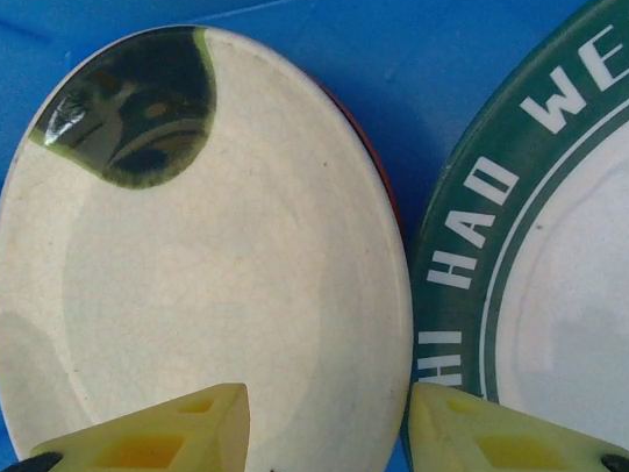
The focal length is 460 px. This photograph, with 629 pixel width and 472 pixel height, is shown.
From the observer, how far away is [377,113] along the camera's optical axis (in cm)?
14.0

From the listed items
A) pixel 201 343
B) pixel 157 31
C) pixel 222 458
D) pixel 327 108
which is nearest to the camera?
pixel 222 458

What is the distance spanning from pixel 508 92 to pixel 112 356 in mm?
149

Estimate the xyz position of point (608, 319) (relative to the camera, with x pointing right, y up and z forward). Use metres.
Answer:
(0.067, -0.019, 0.101)

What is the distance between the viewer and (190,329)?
150mm

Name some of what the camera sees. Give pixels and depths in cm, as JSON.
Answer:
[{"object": "cream plate", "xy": [211, 256], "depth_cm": 14.7}, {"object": "green-rimmed plate", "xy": [581, 314], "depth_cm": 10.3}]

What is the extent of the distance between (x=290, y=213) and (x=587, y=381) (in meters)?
0.09

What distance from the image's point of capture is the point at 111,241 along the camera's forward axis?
0.520 ft

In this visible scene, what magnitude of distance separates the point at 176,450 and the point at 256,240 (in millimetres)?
76

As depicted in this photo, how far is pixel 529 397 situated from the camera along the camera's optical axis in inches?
4.19

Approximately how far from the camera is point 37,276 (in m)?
0.17

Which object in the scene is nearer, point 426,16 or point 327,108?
point 327,108

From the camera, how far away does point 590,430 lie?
104 millimetres

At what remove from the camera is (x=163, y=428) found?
7.1 cm

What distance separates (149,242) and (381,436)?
9.8 cm

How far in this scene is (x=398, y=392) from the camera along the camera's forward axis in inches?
3.95

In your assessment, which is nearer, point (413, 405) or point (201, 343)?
point (413, 405)

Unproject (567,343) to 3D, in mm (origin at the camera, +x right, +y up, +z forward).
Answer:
(59, -25, 105)
